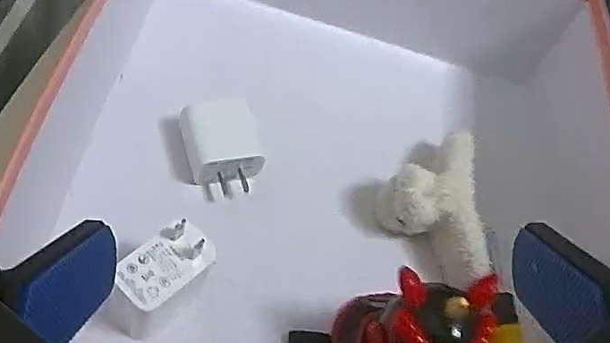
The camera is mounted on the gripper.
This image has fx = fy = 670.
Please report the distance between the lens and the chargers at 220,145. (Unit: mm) 407 mm
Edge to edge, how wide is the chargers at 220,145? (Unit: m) 0.046 m
